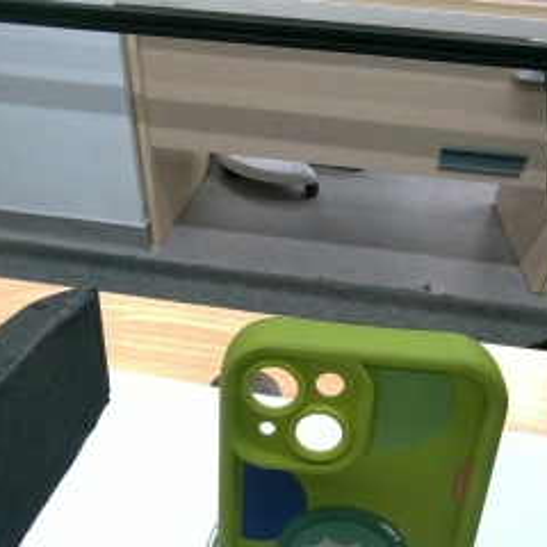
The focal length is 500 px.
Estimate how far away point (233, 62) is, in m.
1.214
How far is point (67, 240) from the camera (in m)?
1.576
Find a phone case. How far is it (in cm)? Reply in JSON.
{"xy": [361, 441], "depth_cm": 13.3}
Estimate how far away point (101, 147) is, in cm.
137.3
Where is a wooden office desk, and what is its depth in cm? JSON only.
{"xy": [402, 103], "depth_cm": 121.2}
